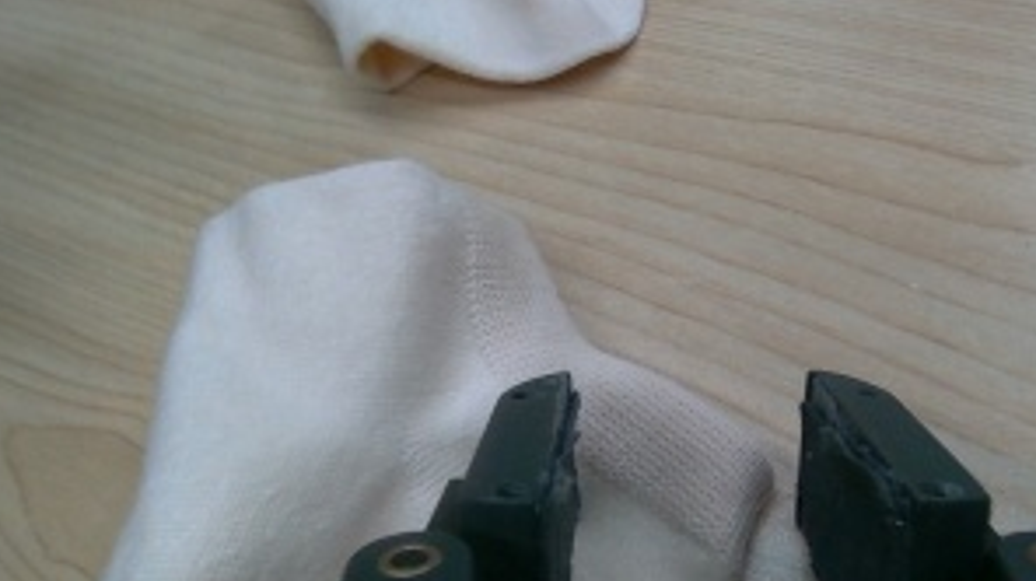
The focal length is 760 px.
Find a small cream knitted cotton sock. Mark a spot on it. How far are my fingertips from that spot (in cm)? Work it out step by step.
Where the fingertips would meet: pixel (688, 453), depth ≈ 11.2 cm
Small cream knitted cotton sock: pixel (509, 29), depth ≈ 16.8 cm
Ahead = object depth − fingertip depth = 16.8 − 11.2 = 5.6 cm
Right of the fingertips ≈ -3.5 cm
Down from the fingertips ≈ -9.0 cm
Straight-line distance = √(ahead² + right² + down²) = √(5.6² + (-3.5)² + (-9.0)²) = 11.2 cm
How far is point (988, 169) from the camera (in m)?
0.138
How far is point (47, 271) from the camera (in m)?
0.167
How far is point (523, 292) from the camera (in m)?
0.120
